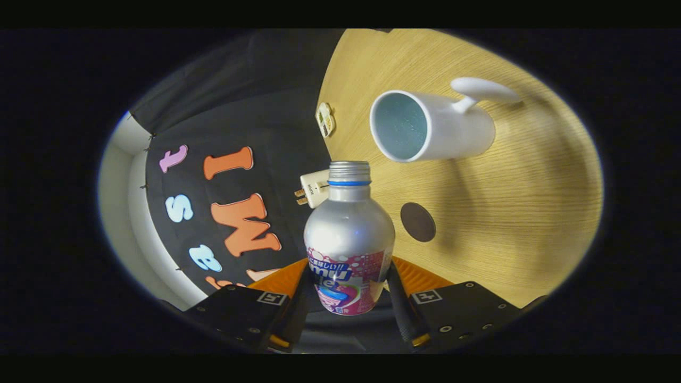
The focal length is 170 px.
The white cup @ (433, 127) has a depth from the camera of 0.096 meters.
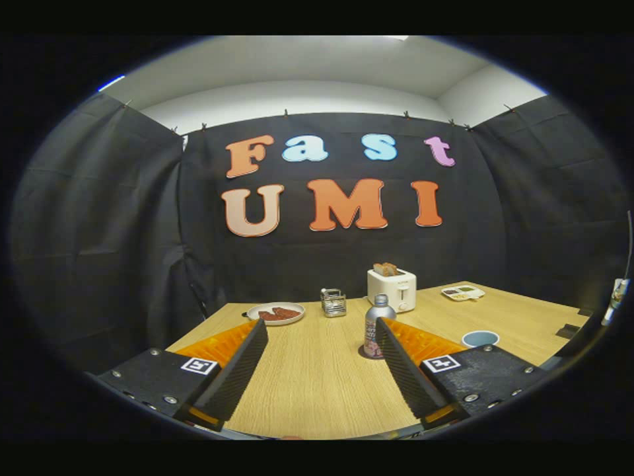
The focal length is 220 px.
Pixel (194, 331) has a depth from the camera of 0.598 meters.
